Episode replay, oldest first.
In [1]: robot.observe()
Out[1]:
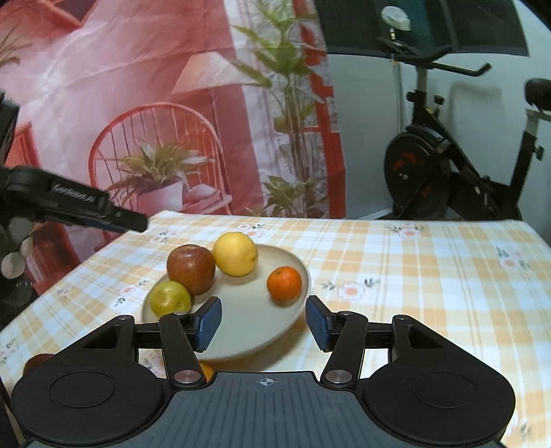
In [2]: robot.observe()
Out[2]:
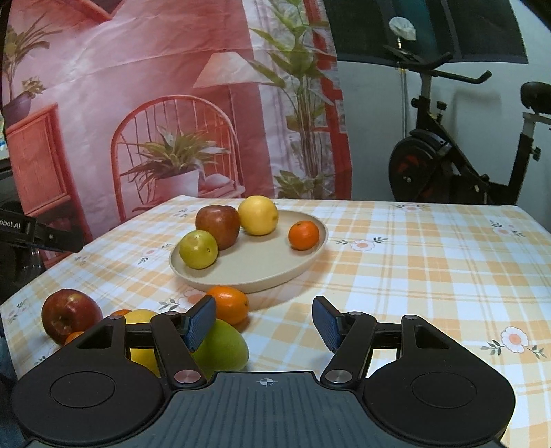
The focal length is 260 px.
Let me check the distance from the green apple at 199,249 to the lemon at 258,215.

roughly 98 mm

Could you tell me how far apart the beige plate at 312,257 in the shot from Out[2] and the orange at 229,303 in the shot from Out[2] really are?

95 mm

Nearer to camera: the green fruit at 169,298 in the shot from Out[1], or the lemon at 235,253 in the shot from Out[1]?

The green fruit, I think.

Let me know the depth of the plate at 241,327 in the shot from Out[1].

Estimated at 254 mm.

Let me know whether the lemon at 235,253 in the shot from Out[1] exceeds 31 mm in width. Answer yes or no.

Yes

